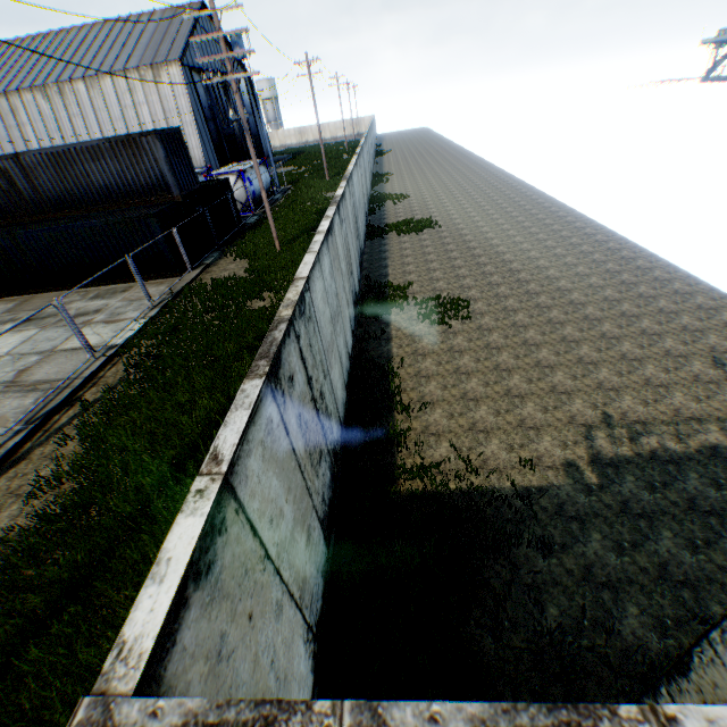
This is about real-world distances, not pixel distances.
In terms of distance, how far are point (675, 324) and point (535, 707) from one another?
11527 mm

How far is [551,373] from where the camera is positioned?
8.80m

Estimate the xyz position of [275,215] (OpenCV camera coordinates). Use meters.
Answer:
(-6.26, -10.55, 25.86)

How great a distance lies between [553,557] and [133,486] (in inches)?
302

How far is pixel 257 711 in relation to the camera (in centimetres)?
157

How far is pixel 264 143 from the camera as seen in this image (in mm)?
58281

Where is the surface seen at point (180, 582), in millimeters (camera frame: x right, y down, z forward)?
(-1048, 1249, 2076)

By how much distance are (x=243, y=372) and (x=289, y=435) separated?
6.41m

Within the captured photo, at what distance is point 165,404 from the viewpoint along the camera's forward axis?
375 inches

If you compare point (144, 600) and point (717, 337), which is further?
point (717, 337)

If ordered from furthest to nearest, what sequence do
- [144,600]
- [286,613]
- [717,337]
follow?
[717,337]
[286,613]
[144,600]

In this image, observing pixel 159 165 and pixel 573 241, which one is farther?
pixel 159 165

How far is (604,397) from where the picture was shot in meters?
7.95

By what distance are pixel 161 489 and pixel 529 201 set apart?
2286cm

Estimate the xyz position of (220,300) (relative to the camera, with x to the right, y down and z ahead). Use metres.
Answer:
(-5.52, -2.44, 14.08)

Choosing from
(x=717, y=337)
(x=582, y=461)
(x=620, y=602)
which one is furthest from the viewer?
(x=717, y=337)

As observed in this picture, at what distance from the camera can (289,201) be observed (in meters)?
29.5

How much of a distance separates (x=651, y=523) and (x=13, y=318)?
23.3m

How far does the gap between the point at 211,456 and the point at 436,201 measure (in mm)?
24910

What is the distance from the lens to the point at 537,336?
1011 cm

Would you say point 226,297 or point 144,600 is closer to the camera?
point 144,600

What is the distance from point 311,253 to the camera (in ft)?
21.5

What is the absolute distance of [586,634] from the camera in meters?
4.66
